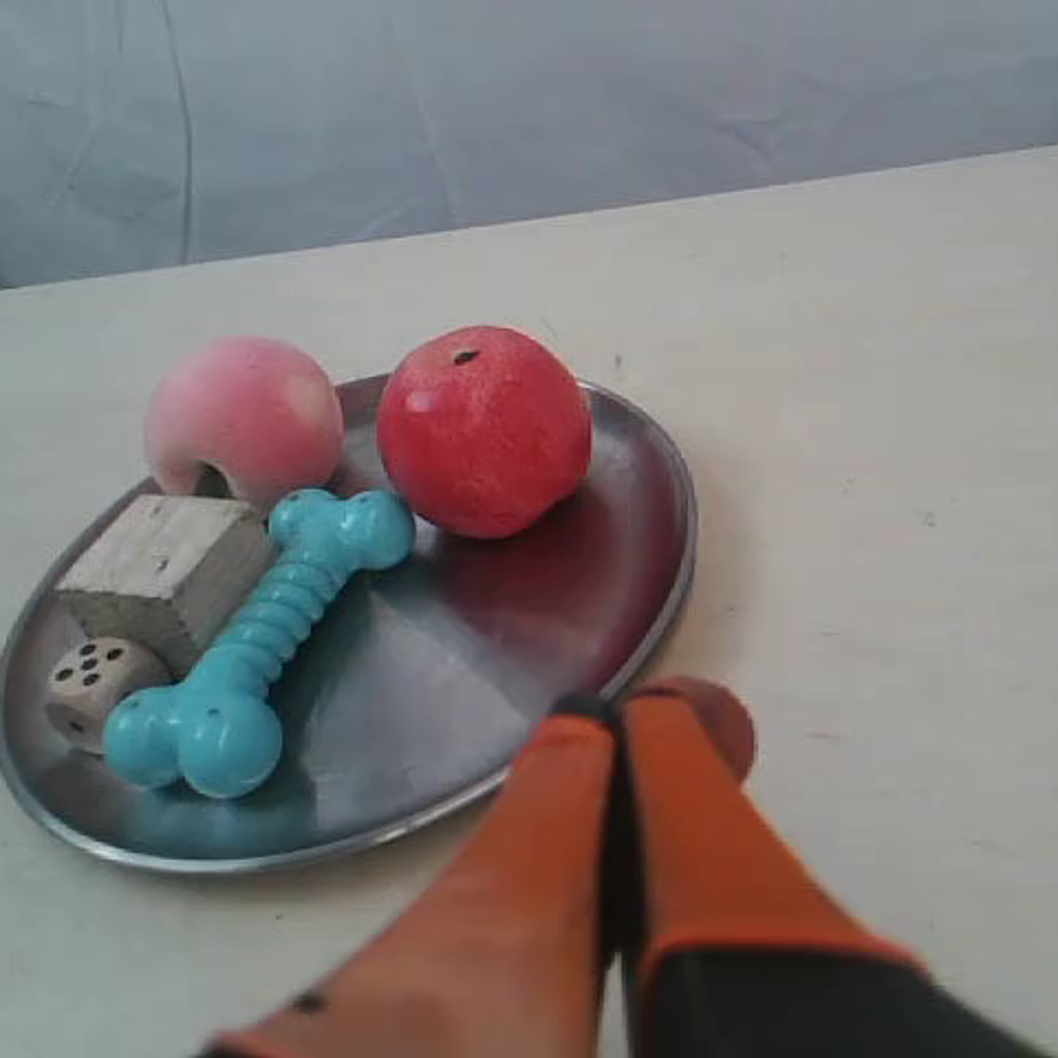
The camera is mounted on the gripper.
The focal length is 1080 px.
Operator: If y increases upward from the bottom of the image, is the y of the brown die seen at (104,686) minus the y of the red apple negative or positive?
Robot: Negative
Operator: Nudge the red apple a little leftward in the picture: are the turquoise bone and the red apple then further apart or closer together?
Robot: Closer together
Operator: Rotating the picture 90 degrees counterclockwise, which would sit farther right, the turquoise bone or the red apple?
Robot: The turquoise bone
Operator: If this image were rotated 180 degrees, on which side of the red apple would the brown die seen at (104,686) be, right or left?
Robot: Right
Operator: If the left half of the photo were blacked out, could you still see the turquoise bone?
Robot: No
